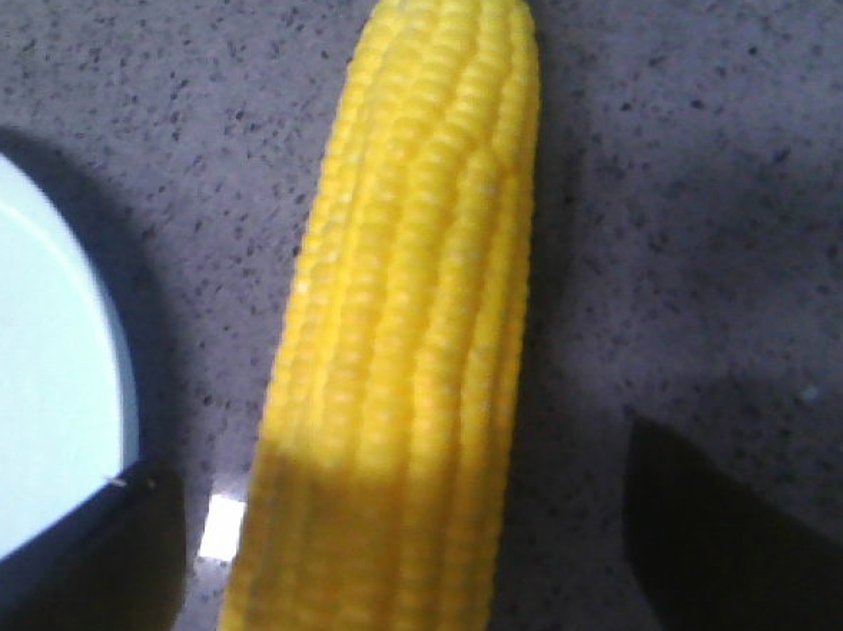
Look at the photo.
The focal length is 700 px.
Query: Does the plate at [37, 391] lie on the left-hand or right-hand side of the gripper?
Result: Should be left.
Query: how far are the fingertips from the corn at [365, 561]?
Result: Approximately 0.014 meters.
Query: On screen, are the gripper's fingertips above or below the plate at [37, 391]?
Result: The gripper's fingertips appear below the plate at [37, 391] in the picture.
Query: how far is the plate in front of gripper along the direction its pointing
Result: 0.068 meters from the fingertips.
